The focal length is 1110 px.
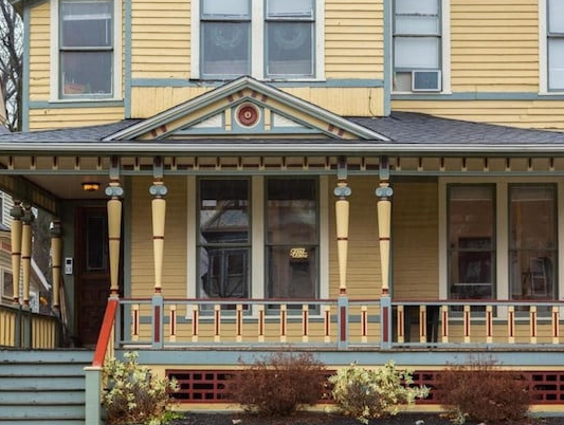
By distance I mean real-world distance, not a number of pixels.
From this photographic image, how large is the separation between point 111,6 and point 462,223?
677 cm

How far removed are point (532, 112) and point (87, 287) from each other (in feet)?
26.5

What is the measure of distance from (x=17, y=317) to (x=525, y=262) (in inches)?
318

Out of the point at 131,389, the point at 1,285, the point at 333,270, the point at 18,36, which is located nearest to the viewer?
the point at 131,389

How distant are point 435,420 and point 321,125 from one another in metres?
4.59

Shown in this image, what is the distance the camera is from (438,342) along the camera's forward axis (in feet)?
54.8

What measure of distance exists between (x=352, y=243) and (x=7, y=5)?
21.6 meters

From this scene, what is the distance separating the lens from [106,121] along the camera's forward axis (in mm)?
18051

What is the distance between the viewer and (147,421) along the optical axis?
1430 centimetres

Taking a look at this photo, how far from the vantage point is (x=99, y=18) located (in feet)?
60.3

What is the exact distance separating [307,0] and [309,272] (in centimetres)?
437

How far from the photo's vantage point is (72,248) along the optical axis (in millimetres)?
19157

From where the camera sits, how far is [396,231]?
17.6 m

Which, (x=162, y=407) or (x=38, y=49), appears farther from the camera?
(x=38, y=49)

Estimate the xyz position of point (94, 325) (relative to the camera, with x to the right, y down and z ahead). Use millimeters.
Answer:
(-3244, 1952, 19198)

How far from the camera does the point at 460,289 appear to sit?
689 inches

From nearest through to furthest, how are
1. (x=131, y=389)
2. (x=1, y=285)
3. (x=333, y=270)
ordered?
(x=131, y=389), (x=333, y=270), (x=1, y=285)

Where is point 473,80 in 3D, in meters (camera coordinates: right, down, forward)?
(3.13, -2.16, 18.21)

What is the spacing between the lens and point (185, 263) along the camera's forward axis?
17.1 m

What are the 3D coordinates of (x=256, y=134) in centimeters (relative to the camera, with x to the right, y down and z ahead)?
(-38, -116, 1652)

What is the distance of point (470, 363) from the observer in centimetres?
1514

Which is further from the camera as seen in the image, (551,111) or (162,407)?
(551,111)
